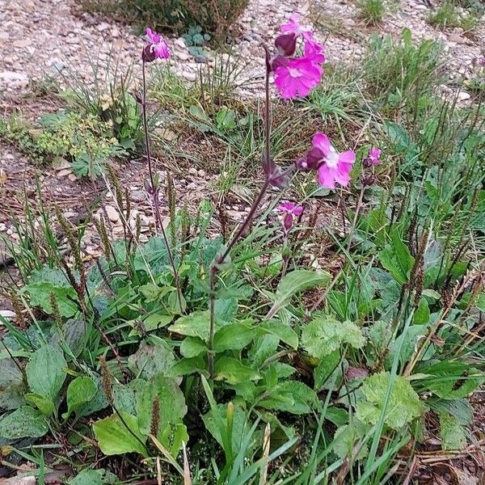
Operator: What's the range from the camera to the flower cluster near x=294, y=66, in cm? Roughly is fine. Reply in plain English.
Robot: The depth of the flower cluster near x=294, y=66 is 75 cm.
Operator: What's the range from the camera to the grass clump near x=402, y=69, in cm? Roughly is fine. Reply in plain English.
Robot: The depth of the grass clump near x=402, y=69 is 167 cm.
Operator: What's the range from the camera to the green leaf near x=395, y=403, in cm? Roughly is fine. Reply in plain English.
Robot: The depth of the green leaf near x=395, y=403 is 88 cm.
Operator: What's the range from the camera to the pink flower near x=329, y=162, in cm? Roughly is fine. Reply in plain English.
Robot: The depth of the pink flower near x=329, y=162 is 77 cm.
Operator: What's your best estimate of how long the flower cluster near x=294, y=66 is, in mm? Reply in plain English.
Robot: At its longest, the flower cluster near x=294, y=66 measures roughly 73 mm.
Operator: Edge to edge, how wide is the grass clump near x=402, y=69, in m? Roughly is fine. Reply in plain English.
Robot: To fit around the grass clump near x=402, y=69, the fingers should spread 0.16 m.
